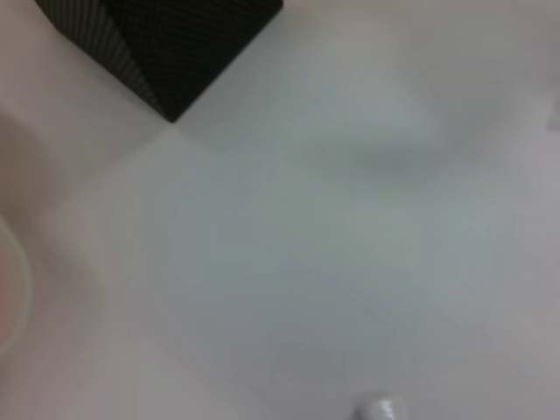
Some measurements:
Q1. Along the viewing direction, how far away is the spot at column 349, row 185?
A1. Roughly 212mm

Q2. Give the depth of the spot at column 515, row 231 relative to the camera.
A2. Roughly 207mm

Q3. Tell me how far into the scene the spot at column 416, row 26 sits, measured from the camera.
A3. Roughly 227mm

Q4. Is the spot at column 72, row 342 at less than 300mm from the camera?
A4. Yes

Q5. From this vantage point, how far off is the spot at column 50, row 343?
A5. Roughly 201mm

